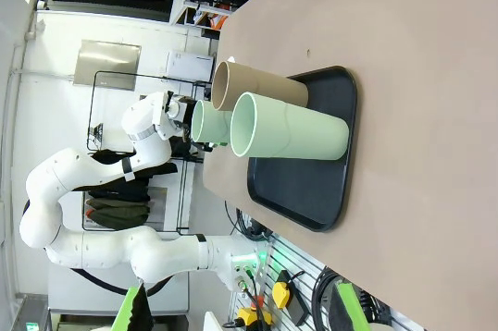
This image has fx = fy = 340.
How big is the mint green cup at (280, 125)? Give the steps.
Physical span: about 17.3 cm
Opposite edges: (230, 124), (348, 128)
Span in the image = sqrt((348 - 230)^2 + (128 - 124)^2) = 118 px
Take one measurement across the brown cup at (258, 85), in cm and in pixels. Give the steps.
Physical span: about 16.6 cm
Opposite edges: (212, 85), (305, 85)
Span in the image = 305 - 212 = 93 px
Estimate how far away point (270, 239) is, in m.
0.97
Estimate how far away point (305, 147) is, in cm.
44.7
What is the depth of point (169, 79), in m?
4.02
